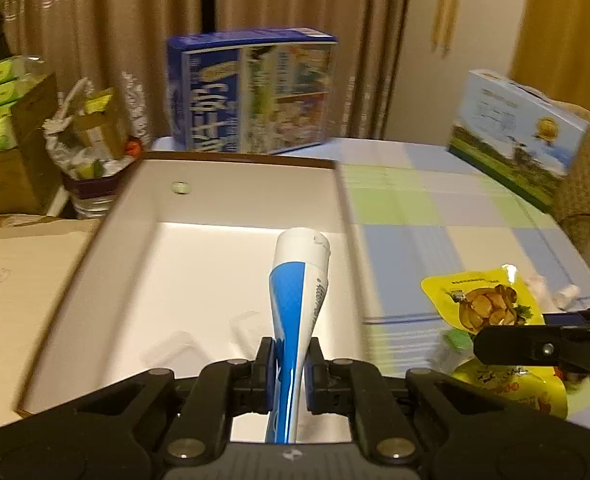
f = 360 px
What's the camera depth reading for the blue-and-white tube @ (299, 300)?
5.4 inches
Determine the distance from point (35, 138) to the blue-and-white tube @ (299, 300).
44.9 inches
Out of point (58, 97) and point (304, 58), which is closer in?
Point (304, 58)
